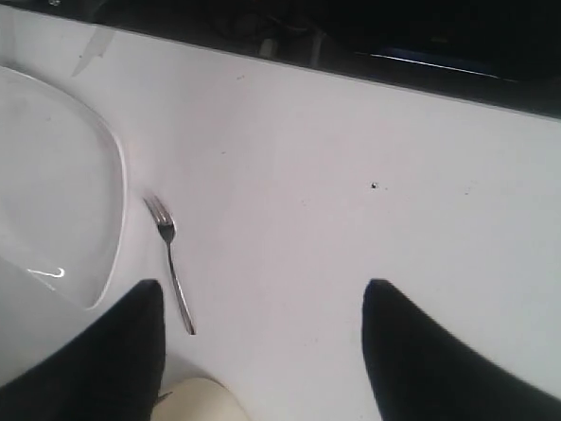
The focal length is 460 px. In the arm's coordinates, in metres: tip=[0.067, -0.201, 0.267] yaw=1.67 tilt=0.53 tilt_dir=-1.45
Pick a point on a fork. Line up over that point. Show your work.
Fork: pixel (160, 215)
Spot straight below the gripper: (447, 121)
Gap right in the image ≈ -0.249 m
Gap up in the image ≈ -0.121 m
Image right, in the arm's axes = (cos(yaw), sin(yaw)) = (cos(1.67), sin(1.67)) = (-0.099, 0.995)
Image up, in the arm's axes = (-sin(yaw), cos(yaw)) = (-0.995, -0.099)
Move = gap right × image right + gap up × image up = -0.249 × (-0.099, 0.995) + (-0.121) × (-0.995, -0.099) = (0.145, -0.236) m
New position = tip + move = (0.067, -0.201) + (0.145, -0.236) = (0.212, -0.437) m
Distance to move = √(0.145² + (-0.236)²) = 0.277 m
Lined up before moving (within 0.02 m)? 0.277 ≥ 0.02, so no
